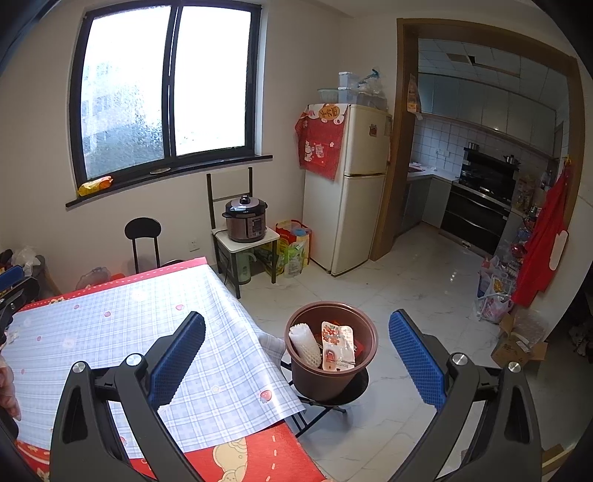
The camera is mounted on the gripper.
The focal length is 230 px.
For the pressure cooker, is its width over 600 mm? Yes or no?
no
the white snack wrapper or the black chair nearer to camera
the white snack wrapper
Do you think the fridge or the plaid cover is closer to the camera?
the plaid cover
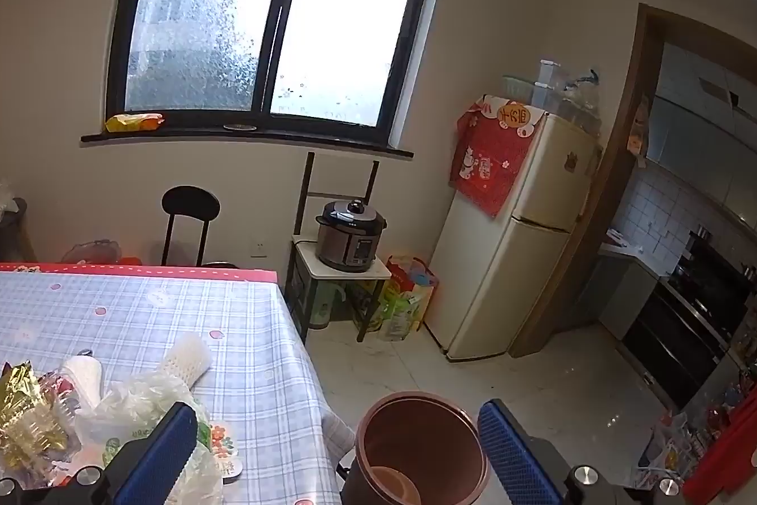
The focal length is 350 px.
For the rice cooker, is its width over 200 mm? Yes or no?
yes
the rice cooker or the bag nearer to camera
the bag
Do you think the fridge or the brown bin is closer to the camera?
the brown bin
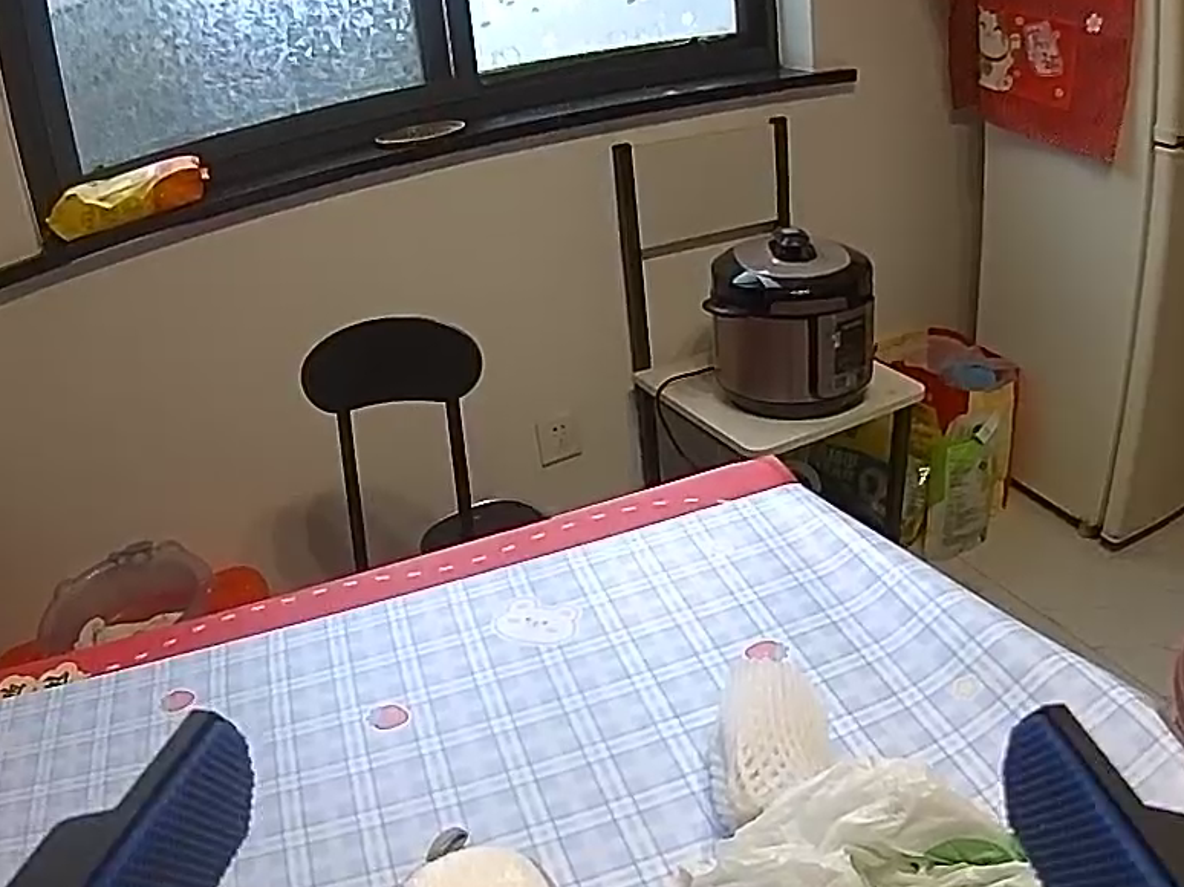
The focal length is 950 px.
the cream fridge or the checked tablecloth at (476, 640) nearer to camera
the checked tablecloth
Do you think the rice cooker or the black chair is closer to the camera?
the black chair
